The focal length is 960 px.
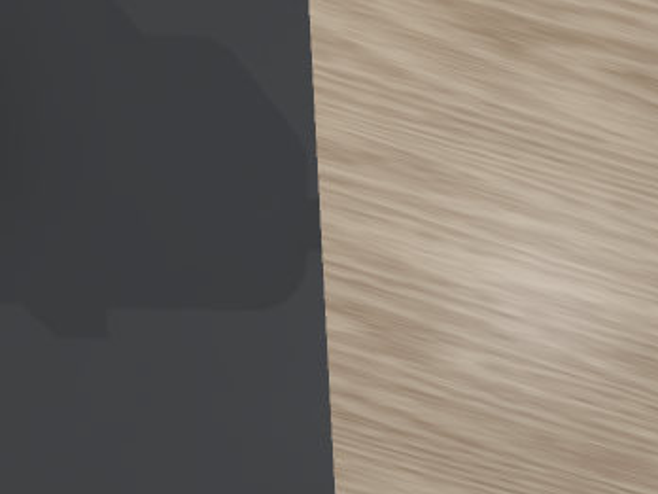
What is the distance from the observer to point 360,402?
96.3 cm

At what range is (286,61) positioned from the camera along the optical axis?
253 millimetres

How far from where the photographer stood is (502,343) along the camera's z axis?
94.6cm

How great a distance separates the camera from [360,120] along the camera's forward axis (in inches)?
36.83

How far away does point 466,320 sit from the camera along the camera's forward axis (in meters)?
0.946

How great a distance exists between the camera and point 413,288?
3.108 ft

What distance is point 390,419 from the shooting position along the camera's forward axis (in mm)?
963

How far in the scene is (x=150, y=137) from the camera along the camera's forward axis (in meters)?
0.258

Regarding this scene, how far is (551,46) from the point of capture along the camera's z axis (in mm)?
914
